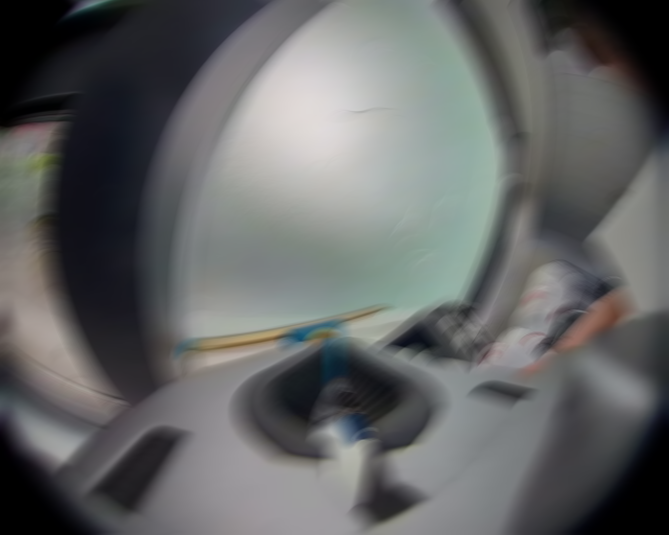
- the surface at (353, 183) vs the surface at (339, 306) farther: The surface at (339, 306)
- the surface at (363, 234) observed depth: 0.265m
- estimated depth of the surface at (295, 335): 0.189m
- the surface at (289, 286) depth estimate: 0.232m
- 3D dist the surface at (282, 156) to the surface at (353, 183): 0.107m
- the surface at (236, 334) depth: 0.213m
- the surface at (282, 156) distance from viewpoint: 0.158m
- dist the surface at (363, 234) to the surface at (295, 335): 0.190m
